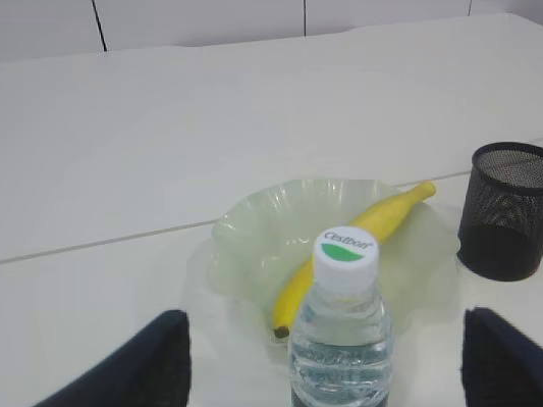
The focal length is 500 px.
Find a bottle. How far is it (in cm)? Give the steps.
Location: (340, 338)
Opposite edges: (290, 349), (392, 349)
Apparent size = 392 - 290 = 102 px
Physical size ~ 5.5 cm
Depth = focal length * physical size / apparent size = 500 * 5.5 / 102 = 27.0 cm
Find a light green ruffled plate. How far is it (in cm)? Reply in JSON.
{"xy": [266, 234], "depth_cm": 48.1}
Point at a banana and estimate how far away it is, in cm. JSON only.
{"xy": [383, 217], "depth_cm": 46.0}
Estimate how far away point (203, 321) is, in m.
0.430
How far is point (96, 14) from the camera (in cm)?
92.7
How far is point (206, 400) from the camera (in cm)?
37.1
